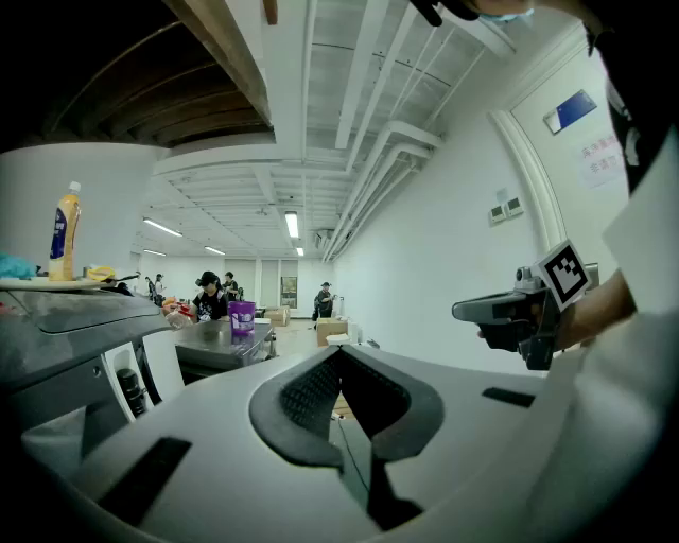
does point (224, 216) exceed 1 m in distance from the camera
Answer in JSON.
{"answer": true}
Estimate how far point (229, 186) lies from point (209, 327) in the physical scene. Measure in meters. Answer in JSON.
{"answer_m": 2.24}
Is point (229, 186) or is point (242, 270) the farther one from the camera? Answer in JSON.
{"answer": "point (242, 270)"}
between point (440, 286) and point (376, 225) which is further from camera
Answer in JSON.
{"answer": "point (376, 225)"}
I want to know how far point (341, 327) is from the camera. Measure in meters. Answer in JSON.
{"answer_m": 3.29}
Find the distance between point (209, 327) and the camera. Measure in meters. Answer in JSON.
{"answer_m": 0.83}
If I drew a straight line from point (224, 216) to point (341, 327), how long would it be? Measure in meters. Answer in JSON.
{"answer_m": 3.53}
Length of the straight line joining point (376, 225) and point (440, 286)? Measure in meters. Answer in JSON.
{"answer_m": 1.55}
